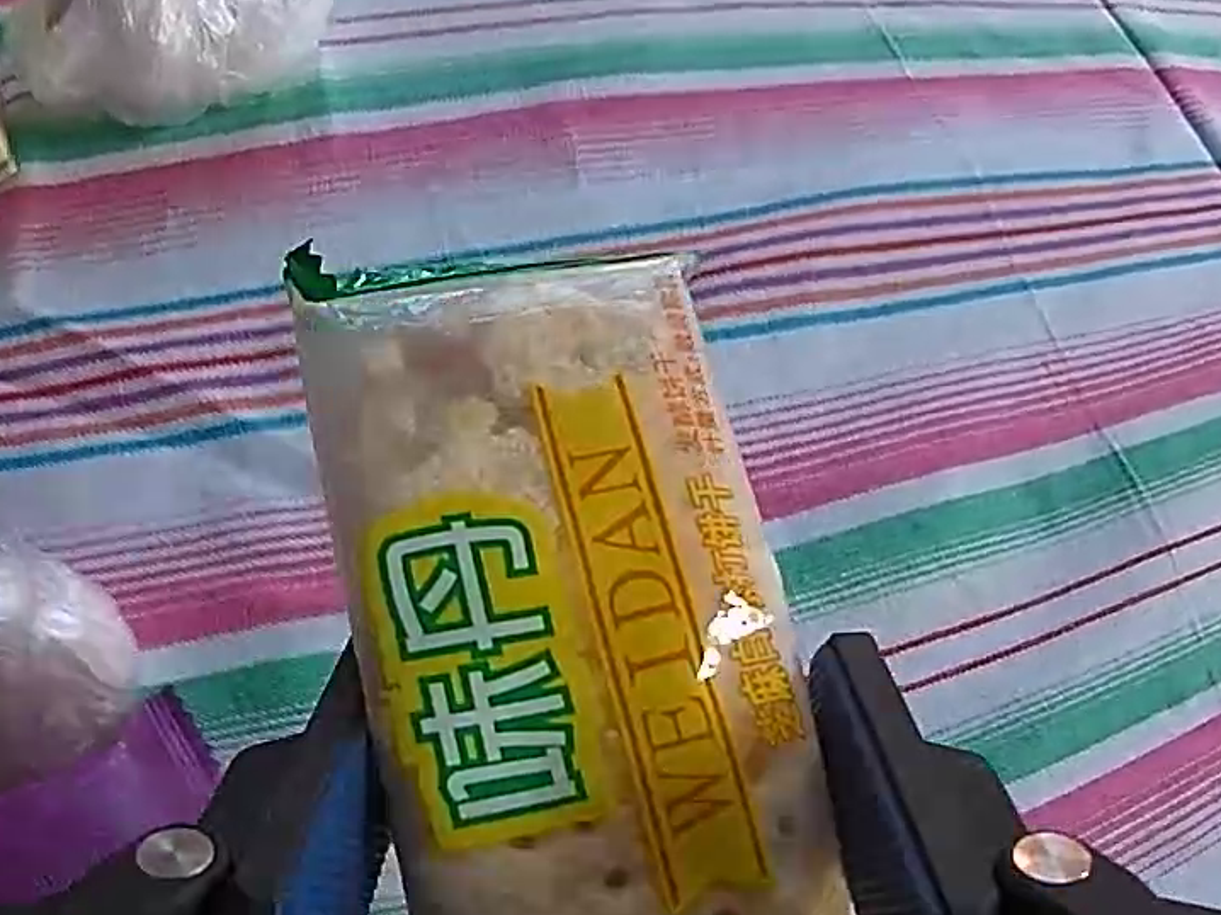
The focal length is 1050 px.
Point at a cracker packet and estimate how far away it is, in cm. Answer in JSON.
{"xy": [609, 805], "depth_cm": 9.9}
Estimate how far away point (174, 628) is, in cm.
16.6
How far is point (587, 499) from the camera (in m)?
0.11
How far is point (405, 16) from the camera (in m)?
0.25
